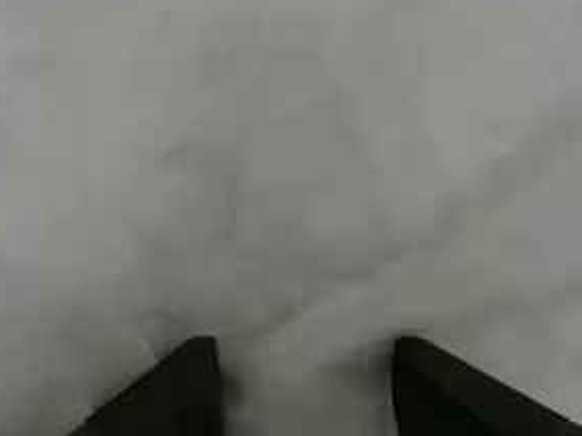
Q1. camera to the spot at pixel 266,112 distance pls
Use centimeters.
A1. 12.0

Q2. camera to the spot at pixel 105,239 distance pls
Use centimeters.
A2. 10.8

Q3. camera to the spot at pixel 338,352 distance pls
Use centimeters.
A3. 11.8

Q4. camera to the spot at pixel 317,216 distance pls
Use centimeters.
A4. 11.8

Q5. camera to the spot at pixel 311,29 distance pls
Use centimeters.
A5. 12.6

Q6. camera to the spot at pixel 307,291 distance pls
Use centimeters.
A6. 11.7

